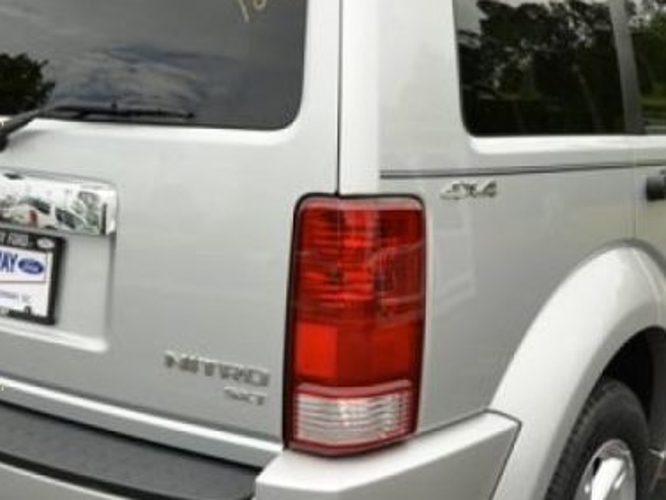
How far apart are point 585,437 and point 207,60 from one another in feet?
4.09

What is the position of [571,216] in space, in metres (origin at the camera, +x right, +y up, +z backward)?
(0.56, 0.08, -2.43)

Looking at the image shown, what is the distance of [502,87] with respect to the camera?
229cm

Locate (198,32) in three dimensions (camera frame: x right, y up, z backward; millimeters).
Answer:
(-273, 441, -2124)

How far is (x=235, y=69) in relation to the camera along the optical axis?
2.06 meters

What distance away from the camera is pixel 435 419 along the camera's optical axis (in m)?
2.08

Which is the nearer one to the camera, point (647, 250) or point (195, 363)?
point (195, 363)

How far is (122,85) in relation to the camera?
7.17 ft

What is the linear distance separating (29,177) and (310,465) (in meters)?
0.89

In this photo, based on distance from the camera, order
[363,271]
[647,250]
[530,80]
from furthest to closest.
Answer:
[647,250] → [530,80] → [363,271]

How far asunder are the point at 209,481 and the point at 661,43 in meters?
2.01

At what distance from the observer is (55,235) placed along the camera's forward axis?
224 centimetres

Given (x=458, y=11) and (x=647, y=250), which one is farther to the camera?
(x=647, y=250)

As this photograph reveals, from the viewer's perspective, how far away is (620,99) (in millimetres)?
2765

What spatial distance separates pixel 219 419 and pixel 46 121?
0.76 metres

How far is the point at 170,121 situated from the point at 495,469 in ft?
3.28

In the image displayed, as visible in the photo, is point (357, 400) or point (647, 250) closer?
point (357, 400)

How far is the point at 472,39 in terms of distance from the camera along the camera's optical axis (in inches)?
87.5

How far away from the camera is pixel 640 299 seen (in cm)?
268

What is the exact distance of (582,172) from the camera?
2478 mm

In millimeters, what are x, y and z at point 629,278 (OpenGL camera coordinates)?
(767, -74, -2664)

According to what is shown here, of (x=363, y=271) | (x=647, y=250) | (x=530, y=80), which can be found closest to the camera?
(x=363, y=271)

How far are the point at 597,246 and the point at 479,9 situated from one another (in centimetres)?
68
